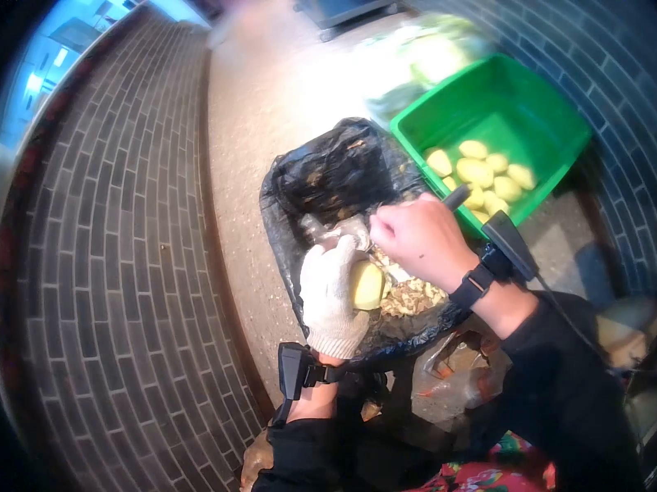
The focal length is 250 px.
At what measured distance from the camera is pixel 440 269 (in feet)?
0.727

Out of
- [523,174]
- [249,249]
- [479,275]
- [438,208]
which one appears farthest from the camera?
[249,249]

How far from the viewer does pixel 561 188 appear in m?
0.564

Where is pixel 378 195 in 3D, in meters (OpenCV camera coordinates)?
(0.152, -0.155, 0.751)

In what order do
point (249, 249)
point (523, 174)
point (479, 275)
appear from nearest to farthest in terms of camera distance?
point (479, 275) < point (523, 174) < point (249, 249)

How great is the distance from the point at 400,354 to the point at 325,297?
0.310 m

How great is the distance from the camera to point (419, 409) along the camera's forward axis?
0.700 m

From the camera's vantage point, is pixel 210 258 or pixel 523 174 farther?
pixel 210 258

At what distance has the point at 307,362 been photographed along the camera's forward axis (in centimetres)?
27.4

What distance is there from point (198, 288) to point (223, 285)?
0.470 feet

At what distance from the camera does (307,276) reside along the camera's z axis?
310 mm

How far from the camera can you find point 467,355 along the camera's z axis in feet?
2.210

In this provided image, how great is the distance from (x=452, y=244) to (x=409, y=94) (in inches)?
24.96

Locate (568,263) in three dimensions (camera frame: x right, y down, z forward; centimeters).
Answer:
(79.8, 5.7, 55.4)

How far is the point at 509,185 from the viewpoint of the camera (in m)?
0.603

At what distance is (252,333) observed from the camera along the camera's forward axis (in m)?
0.994

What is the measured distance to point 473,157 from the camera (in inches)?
26.01

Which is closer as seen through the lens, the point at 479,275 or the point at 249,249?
the point at 479,275

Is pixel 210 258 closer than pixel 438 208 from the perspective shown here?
No

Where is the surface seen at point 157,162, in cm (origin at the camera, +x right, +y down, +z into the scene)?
(-77.3, -36.8, 89.4)

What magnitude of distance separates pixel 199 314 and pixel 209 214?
0.500 meters

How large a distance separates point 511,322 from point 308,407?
0.266m

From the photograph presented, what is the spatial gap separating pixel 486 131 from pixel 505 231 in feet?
2.204
